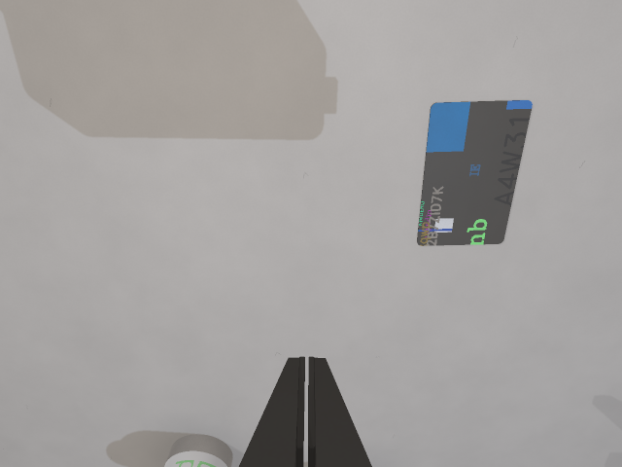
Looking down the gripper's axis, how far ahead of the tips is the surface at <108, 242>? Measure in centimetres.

It's 14.0 cm.

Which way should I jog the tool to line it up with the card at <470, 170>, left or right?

Right, I think.

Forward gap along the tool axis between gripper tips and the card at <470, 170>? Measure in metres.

0.136 m.

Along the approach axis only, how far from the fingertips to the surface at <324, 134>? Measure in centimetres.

Approximately 13.7 cm.

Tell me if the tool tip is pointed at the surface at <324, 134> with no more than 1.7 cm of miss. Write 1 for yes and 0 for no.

0

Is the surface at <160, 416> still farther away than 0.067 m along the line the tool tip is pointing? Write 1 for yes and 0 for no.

1

